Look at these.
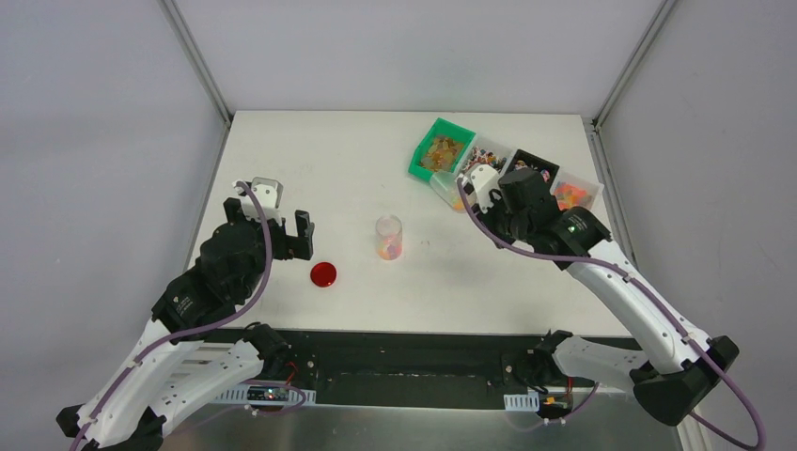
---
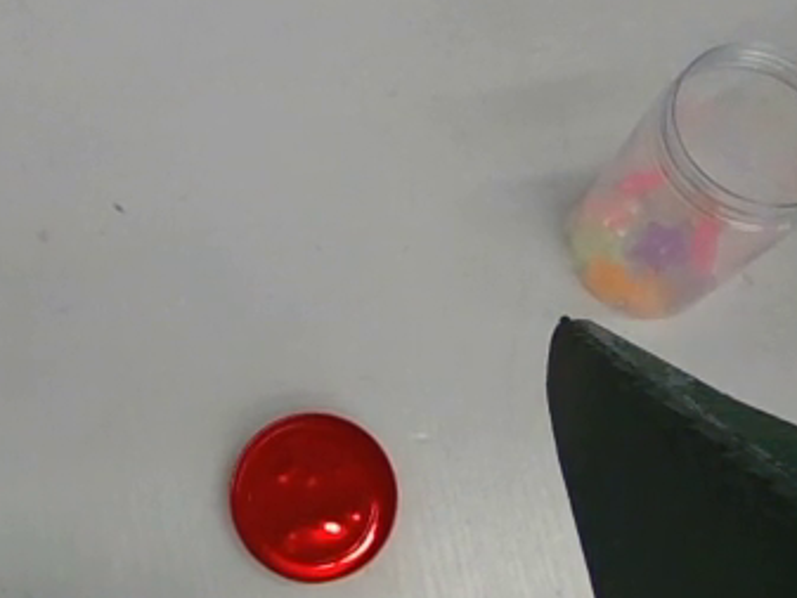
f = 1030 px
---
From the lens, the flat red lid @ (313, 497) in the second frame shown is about 0.395 meters away.
